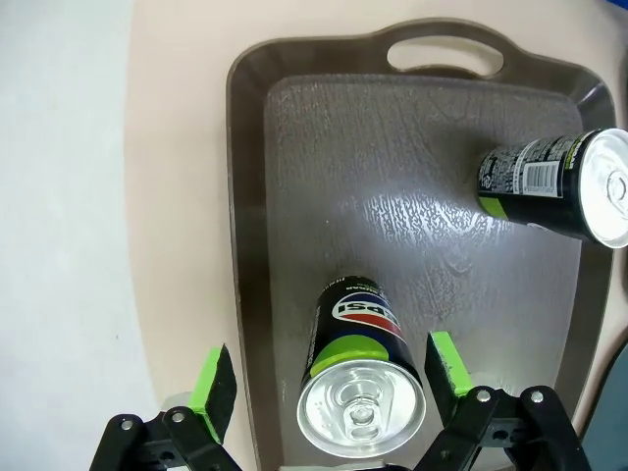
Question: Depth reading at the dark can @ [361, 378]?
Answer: Around 13 centimetres.

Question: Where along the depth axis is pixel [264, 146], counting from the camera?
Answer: Around 23 centimetres.

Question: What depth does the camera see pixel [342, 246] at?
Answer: Around 24 centimetres.

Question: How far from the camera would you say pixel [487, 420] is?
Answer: Around 9 centimetres.

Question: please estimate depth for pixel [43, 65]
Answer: Around 23 centimetres.

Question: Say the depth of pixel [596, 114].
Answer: Around 20 centimetres.

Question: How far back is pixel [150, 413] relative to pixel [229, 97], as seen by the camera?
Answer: Around 7 centimetres.

